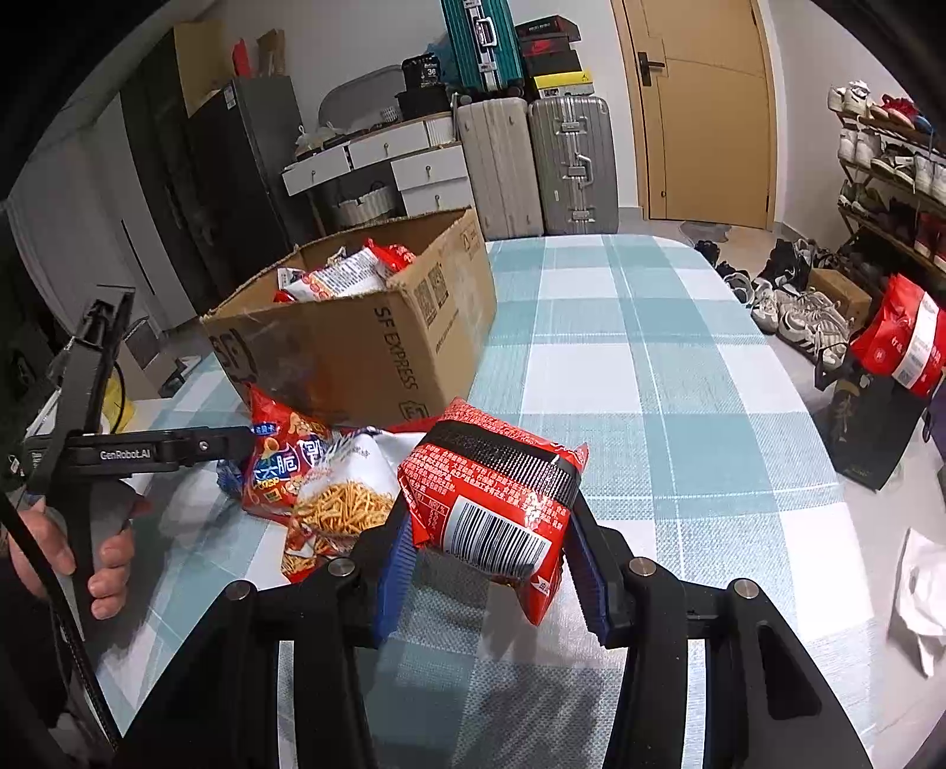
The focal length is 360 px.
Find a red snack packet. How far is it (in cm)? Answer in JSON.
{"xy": [290, 442], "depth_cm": 17.9}
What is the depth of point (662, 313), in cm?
28.1
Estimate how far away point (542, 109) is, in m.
1.110
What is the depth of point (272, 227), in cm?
153.7
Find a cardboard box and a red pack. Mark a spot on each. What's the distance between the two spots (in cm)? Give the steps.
Cardboard box: at (389, 356), depth ≈ 18.0 cm
Red pack: at (488, 490), depth ≈ 9.9 cm
Gap across the image ≈ 7.1 cm
Depth gap = 18.0 − 9.9 = 8.1 cm
Straight-line distance = √(gap across the image² + depth gap²) = √(7.1² + 8.1²) = 10.8 cm
